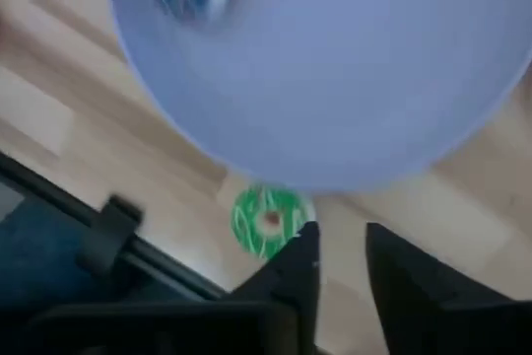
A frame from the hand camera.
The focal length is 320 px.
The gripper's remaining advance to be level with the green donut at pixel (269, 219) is 0.065 m.
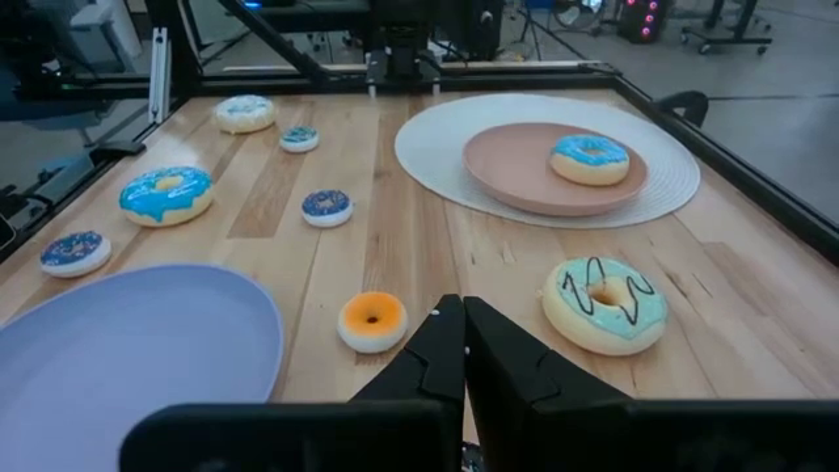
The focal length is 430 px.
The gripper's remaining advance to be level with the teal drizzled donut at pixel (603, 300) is 0.175 m.
